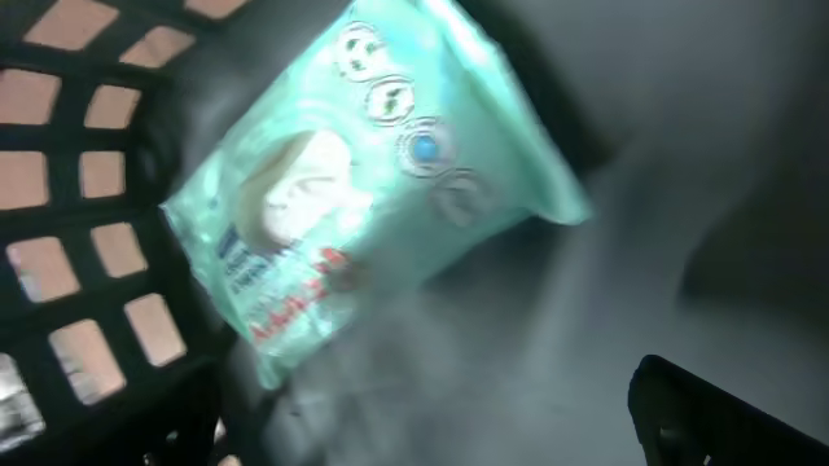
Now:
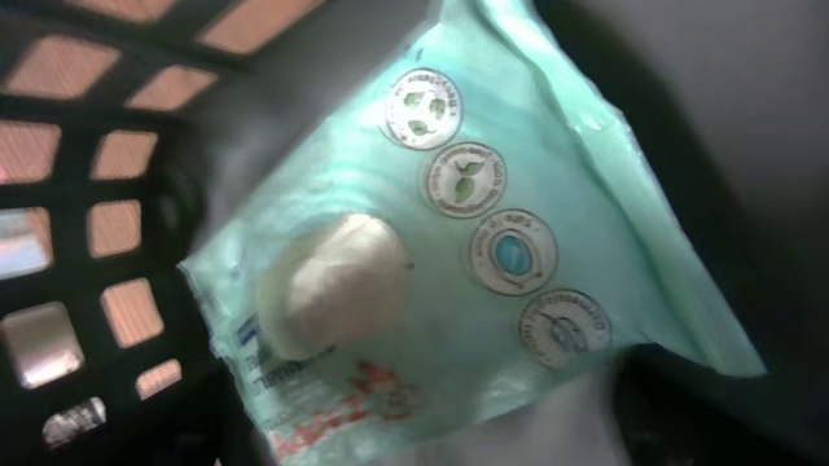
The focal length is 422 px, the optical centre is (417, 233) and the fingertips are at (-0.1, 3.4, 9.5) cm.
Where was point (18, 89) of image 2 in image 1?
[31, 42]
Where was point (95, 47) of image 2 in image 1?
[98, 6]
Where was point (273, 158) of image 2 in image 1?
[241, 109]
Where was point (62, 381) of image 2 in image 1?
[61, 300]
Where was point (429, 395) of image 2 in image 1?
[376, 266]
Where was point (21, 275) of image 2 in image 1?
[22, 210]
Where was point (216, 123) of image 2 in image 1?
[191, 83]
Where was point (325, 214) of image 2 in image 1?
[289, 134]
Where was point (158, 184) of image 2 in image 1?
[140, 139]
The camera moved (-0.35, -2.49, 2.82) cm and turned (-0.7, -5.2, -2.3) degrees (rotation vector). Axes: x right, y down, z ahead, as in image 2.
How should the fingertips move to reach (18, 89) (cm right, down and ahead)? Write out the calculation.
Same point in image 1: (31, 42)
Lens distortion: small
With the camera's turn undone = (31, 42) rotated by (0.7, 5.2, 2.3) degrees = (102, 36)
Disparity in x = 102 − 18 = 84 px
Pixels from centre = 102 − 417 = -315 px
Depth = (focal length × move right − pixels from centre × move ahead) ÷ disparity = (422 × (-0.35) − (-315) × 2.82) ÷ 84 = (-147.7 − (-888.3)) ÷ 84 = 740.6 ÷ 84 = 8.8 cm
Right of the camera = (x − centre x) × depth ÷ focal length = (18 − 417) × 8.8 ÷ 422 = -8.3 cm
Down from the camera = (y − centre y) × depth ÷ focal length = (89 − 233) × 8.8 ÷ 422 = -3.0 cm
Offset = (right, down, depth) − fingertips = (-8.3, -3.0, 8.8) − (-0.1, 3.4, 9.5) = (-8.2, -6.4, -0.7) cm
Between the fingers? no
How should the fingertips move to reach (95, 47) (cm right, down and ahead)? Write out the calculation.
Same point in image 1: (98, 6)
Lens distortion: small
With the camera's turn undone = (98, 6) rotated by (0.7, 5.2, 2.3) degrees = (161, 2)
Disparity in x = 161 − 95 = 66 px
Pixels from centre = 161 − 417 = -256 px
Depth = (focal length × move right − pixels from centre × move ahead) ÷ disparity = (422 × (-0.35) − (-256) × 2.82) ÷ 66 = (-147.7 − (-721.92)) ÷ 66 = 574.22 ÷ 66 = 8.7 cm
Right of the camera = (x − centre x) × depth ÷ focal length = (95 − 417) × 8.7 ÷ 422 = -6.6 cm
Down from the camera = (y − centre y) × depth ÷ focal length = (47 − 233) × 8.7 ÷ 422 = -3.8 cm
Offset = (right, down, depth) − fingertips = (-6.6, -3.8, 8.7) − (-0.1, 3.4, 9.5) = (-6.5, -7.2, -0.8) cm
Between the fingers? no
